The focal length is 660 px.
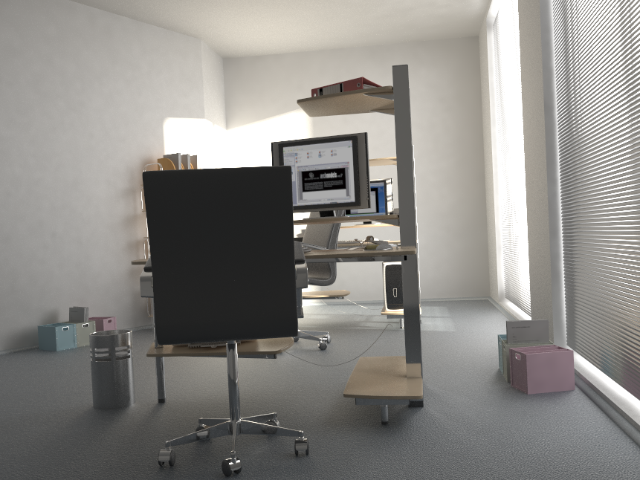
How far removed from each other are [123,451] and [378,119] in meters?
5.74

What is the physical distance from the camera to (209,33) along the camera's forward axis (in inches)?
274

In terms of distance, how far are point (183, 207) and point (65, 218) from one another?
395 centimetres

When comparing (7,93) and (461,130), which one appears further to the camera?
(461,130)

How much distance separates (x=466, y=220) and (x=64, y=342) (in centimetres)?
447

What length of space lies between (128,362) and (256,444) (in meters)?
1.05

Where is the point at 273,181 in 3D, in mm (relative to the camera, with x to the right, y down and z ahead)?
(-155, -193, 2187)

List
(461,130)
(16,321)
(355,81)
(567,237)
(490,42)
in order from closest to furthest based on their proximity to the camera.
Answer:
(355,81) → (567,237) → (16,321) → (490,42) → (461,130)

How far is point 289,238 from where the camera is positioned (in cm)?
225

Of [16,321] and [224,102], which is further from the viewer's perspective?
[224,102]

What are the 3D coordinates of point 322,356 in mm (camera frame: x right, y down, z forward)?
(20, 782, 4419)

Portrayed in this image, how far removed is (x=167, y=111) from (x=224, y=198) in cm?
484

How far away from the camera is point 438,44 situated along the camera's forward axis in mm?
7556

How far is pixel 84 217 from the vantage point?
5877mm

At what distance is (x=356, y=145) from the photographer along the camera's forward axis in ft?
10.7

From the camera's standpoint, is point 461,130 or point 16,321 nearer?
point 16,321

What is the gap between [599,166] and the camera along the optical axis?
307 cm

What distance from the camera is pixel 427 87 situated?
298 inches

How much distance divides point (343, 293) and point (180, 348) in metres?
2.79

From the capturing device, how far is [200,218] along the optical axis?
2.20m

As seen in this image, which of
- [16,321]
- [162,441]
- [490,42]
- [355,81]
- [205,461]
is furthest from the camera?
[490,42]

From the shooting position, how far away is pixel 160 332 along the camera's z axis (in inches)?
88.4

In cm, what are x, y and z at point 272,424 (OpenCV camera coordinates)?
(-20, 76, 270)
